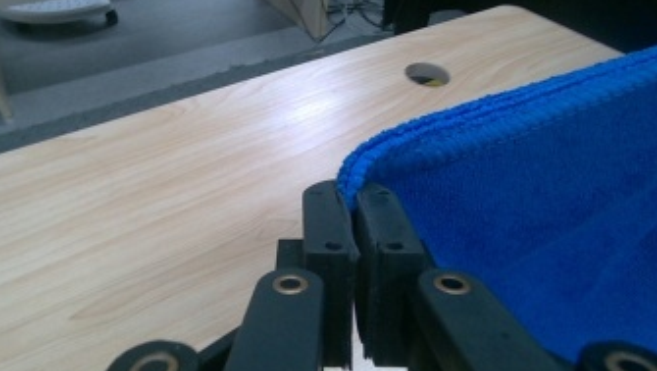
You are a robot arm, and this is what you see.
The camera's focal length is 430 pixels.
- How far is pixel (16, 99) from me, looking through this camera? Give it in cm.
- Its depth is about 131.9 centimeters.
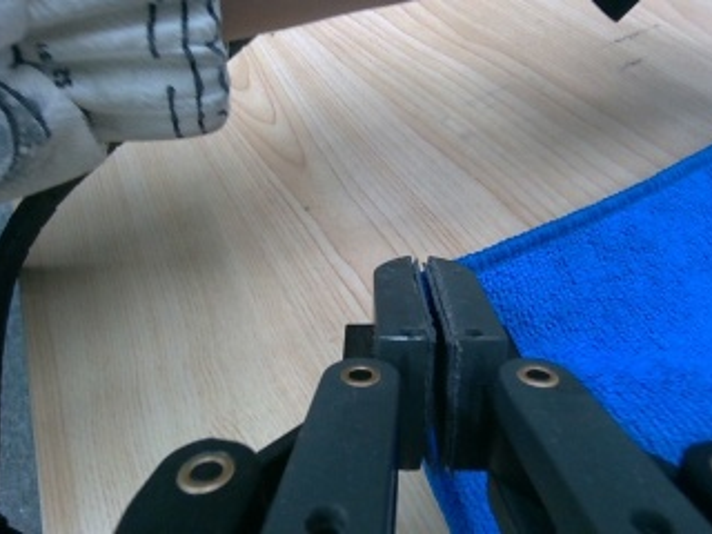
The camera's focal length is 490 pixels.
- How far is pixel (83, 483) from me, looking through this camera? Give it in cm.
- Its depth is about 15.1 centimeters.
